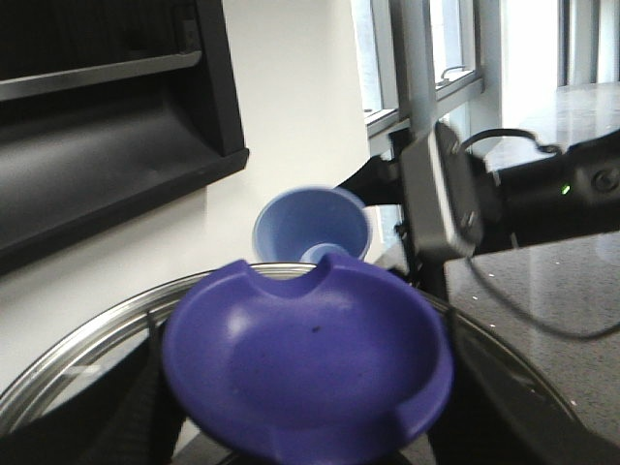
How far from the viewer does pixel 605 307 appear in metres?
0.684

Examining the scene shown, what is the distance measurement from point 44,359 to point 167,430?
0.282 ft

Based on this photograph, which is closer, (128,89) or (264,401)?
(264,401)

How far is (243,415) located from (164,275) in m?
0.472

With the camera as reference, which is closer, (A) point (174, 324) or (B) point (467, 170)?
(A) point (174, 324)

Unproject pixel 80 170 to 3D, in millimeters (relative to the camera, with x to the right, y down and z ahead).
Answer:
(-191, -36, 401)

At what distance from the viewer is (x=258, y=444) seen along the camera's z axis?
7.2cm

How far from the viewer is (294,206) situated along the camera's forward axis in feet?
1.215

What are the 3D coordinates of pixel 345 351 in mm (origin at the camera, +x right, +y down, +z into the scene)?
(7, 28, 96)

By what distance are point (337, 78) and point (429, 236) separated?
54.5cm

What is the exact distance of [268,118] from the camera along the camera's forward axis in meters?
0.643

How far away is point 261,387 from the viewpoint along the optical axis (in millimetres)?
90

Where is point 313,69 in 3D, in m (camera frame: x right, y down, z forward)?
(0.004, -0.213, 0.708)

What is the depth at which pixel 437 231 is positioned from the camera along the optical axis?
0.264 meters

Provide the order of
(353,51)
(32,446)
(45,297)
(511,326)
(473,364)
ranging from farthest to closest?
(353,51) > (511,326) > (45,297) > (473,364) > (32,446)

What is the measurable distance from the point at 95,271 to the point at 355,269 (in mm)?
419

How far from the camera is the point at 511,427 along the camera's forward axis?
0.224ft

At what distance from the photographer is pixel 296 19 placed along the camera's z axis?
663mm

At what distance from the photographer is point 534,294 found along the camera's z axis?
2.432 ft

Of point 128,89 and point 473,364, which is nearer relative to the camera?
point 473,364

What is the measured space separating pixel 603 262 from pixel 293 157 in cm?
53.9

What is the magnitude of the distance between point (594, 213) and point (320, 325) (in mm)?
253

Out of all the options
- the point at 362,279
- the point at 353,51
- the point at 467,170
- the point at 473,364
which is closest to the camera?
the point at 473,364
